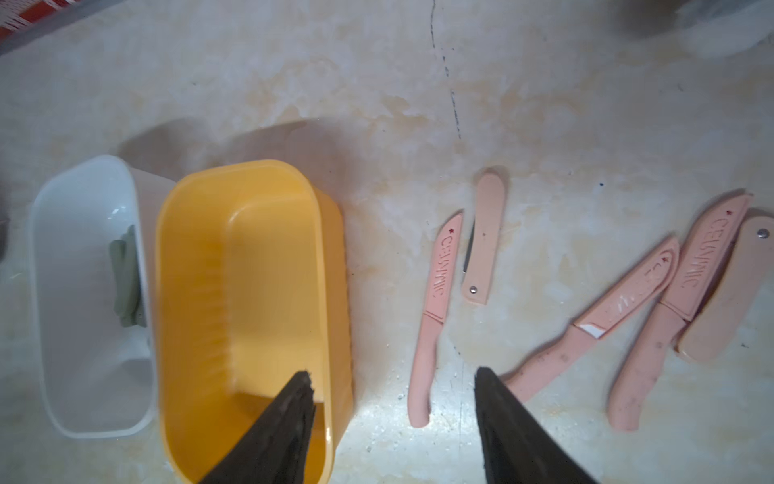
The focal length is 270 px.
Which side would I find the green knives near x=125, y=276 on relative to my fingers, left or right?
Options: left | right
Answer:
left
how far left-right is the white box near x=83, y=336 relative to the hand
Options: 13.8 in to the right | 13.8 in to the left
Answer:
13.8 in to the left
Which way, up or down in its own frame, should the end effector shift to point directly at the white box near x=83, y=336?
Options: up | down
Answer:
down
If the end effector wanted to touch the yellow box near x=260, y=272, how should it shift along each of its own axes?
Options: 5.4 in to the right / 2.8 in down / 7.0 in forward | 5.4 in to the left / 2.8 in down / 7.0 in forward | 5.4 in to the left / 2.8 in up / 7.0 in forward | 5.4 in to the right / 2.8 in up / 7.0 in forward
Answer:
5.4 in to the left / 2.8 in down / 7.0 in forward
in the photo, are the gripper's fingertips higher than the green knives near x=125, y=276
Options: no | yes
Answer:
no
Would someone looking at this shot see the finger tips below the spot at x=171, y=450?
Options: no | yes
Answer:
no
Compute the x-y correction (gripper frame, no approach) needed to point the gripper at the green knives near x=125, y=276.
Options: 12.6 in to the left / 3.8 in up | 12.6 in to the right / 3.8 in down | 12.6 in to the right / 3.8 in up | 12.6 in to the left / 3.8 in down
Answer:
12.6 in to the left / 3.8 in down
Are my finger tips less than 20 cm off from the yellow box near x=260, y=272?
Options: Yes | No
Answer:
No
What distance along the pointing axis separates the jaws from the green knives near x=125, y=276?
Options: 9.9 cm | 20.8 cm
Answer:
20.8 cm
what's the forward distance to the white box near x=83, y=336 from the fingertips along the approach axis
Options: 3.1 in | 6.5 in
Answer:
6.5 in
